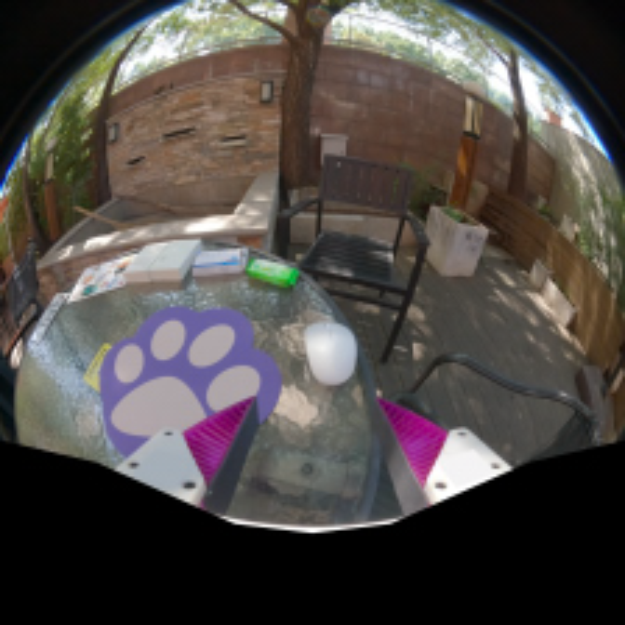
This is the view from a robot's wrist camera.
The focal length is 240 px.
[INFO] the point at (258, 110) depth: 2021 mm
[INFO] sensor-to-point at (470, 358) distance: 467 mm
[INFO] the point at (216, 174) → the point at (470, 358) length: 3143 mm
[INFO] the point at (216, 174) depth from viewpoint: 2509 mm
